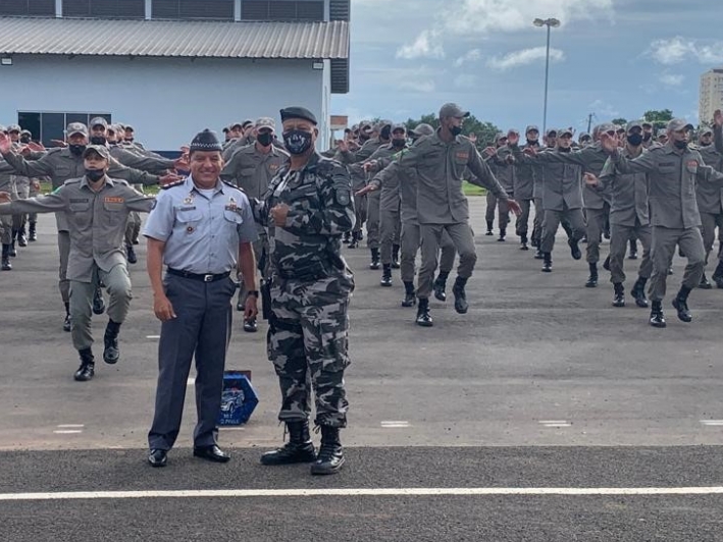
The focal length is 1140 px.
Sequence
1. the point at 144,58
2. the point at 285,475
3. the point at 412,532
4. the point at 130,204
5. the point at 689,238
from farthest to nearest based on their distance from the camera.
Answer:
the point at 144,58, the point at 689,238, the point at 130,204, the point at 285,475, the point at 412,532

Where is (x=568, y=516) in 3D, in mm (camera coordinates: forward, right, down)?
(5988, 1075, 1276)

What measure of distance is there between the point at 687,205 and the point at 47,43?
36087 mm

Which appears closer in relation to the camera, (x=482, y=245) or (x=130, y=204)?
(x=130, y=204)

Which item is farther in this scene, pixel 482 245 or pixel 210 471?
pixel 482 245

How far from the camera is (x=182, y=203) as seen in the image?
7.16 m

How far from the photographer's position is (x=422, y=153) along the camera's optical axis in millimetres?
12761

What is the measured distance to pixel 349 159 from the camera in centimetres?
1908

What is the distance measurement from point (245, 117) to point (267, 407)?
119 feet

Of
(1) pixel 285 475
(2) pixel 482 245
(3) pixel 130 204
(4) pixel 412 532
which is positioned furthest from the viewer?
(2) pixel 482 245

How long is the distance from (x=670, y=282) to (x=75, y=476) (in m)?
11.7

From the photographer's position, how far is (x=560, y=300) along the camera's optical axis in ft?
48.3

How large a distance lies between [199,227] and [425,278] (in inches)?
225

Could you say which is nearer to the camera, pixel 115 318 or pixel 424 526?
pixel 424 526

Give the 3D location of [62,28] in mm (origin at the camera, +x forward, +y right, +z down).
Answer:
(47668, -12567, -10234)

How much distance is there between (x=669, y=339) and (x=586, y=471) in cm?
554

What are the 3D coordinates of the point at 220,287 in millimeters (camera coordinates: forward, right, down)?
(7224, -893, 107)

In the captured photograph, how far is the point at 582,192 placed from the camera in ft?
58.3

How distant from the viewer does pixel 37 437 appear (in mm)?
7781

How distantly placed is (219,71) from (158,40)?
3.46m

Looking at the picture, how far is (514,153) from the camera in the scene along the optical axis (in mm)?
21105

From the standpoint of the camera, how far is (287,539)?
558 centimetres

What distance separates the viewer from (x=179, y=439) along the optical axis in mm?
7738
